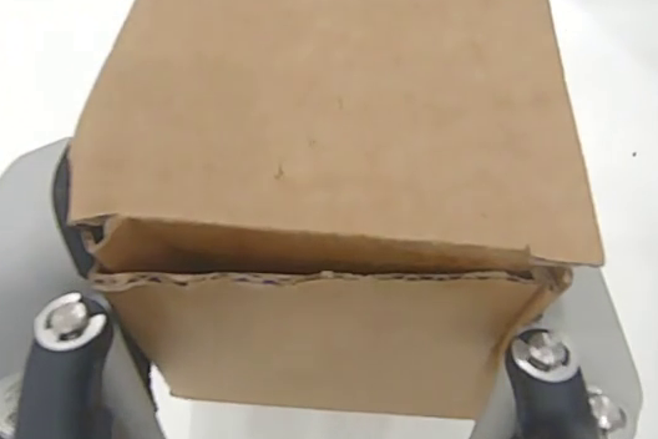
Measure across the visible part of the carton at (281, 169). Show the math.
True span ≈ 7.8 cm
Edges: (70, 160), (589, 183)
Span in pixels = √((589 − 70)² + (183 − 160)²) = 520 px
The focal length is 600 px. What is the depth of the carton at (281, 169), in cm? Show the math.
Distance = focal length × true span ÷ span in pixels = 600 × 7.8 ÷ 520 = 9.0 cm
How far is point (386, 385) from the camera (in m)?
0.118
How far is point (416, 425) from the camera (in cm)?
19.8
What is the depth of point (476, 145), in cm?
9.1
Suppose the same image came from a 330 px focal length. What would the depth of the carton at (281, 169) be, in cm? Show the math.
Distance = focal length × true span ÷ span in pixels = 330 × 7.8 ÷ 520 = 5.0 cm
